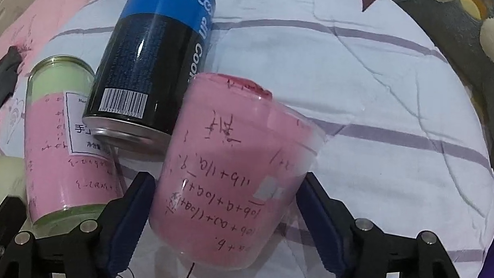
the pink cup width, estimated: 2.2 in
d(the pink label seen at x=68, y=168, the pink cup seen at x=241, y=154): 3.8 in
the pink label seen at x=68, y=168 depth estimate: 4.5 in
